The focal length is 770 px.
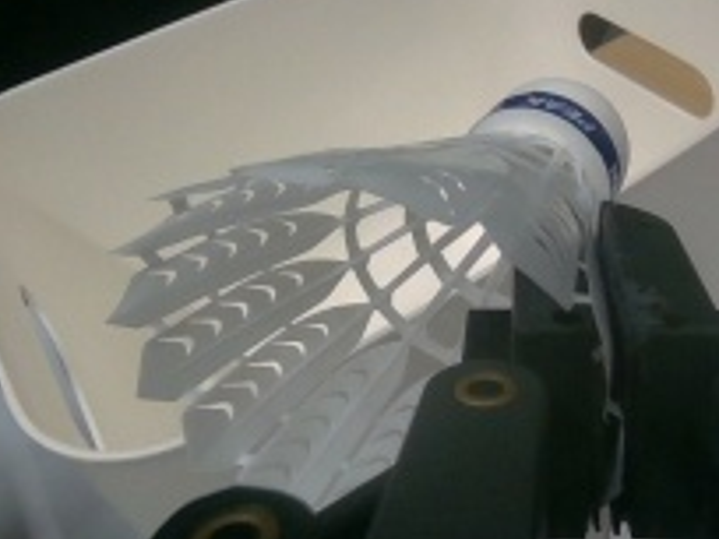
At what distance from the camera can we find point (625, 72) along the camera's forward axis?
0.510 metres

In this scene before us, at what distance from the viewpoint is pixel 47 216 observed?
318mm

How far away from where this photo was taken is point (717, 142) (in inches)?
8.34

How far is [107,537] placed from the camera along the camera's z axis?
1.099ft

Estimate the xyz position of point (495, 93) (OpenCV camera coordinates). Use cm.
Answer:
(7.1, -9.3, 39.5)

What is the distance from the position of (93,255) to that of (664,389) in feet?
0.980

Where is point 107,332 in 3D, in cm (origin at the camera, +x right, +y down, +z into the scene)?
(-9.5, 2.4, 32.3)

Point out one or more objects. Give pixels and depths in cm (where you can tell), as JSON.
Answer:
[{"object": "bin", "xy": [717, 125], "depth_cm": 20.7}, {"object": "white shuttlecock", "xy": [364, 244]}]

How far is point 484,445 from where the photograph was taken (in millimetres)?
66

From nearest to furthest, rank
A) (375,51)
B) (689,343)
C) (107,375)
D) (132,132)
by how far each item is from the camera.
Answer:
(689,343) → (107,375) → (132,132) → (375,51)

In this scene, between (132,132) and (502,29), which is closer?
(132,132)

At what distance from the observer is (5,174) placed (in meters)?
0.300

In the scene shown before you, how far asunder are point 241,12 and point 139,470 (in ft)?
0.654

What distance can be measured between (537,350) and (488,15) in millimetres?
319

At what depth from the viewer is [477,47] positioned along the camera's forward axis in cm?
37.8

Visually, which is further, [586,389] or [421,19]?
[421,19]

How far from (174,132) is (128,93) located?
2.5 cm

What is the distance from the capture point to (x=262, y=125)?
34.8 centimetres
